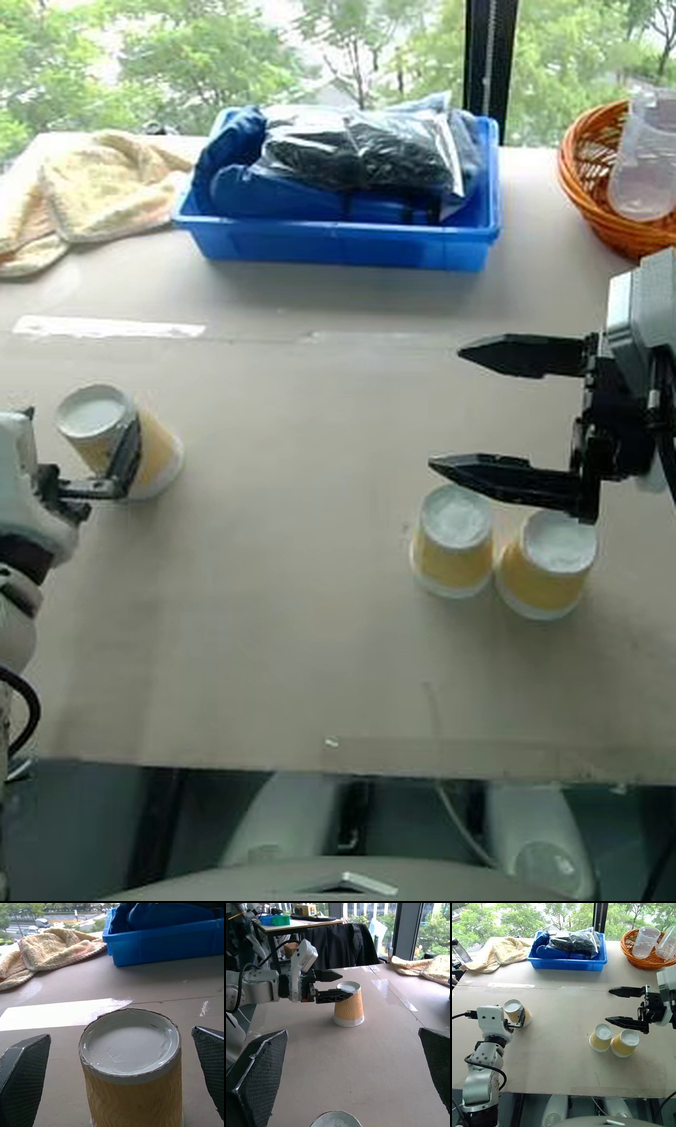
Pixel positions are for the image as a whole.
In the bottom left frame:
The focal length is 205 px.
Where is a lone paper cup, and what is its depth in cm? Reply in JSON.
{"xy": [130, 1078], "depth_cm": 8.6}
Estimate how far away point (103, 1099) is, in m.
0.100
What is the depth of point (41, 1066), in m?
0.085
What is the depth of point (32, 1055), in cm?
7.9
